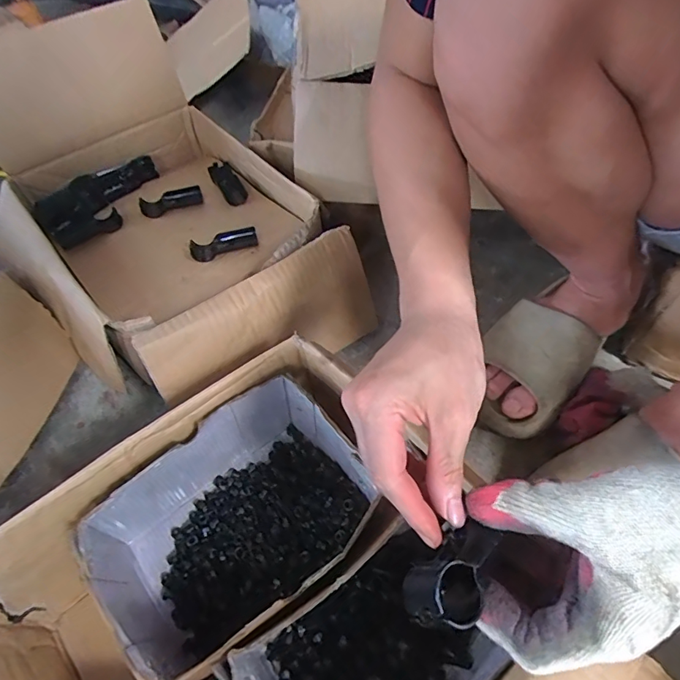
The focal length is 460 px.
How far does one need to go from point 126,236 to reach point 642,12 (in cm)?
57.4

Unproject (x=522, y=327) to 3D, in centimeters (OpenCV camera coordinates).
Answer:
(20.4, -1.4, 51.6)

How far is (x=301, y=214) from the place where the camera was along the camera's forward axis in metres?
0.593

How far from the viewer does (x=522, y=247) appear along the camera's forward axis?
0.688 m

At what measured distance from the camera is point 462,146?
344mm

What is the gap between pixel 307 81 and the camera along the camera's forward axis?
545 millimetres

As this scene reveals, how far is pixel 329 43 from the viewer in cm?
57.2

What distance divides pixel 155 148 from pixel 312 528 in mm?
596

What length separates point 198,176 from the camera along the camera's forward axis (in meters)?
0.675

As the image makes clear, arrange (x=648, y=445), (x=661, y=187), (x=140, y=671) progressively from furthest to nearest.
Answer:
(x=648, y=445) > (x=661, y=187) > (x=140, y=671)

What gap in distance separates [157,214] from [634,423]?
60.7 cm

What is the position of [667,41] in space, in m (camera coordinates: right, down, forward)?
(0.174, -0.158, 0.245)

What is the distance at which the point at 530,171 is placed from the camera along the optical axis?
0.320 meters

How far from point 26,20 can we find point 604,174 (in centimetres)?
158.4

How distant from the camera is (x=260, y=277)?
47.3cm

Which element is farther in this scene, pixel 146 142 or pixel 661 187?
pixel 146 142

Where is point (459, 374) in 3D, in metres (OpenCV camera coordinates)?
(0.069, 0.020, 0.268)

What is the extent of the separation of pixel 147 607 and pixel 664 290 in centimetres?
58.7

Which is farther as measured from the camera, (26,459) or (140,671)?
(26,459)

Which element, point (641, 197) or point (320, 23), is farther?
point (320, 23)

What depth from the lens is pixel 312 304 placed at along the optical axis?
51.5 cm

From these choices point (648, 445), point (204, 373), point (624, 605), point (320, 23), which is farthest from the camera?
point (320, 23)

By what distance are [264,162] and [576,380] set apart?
46.5cm
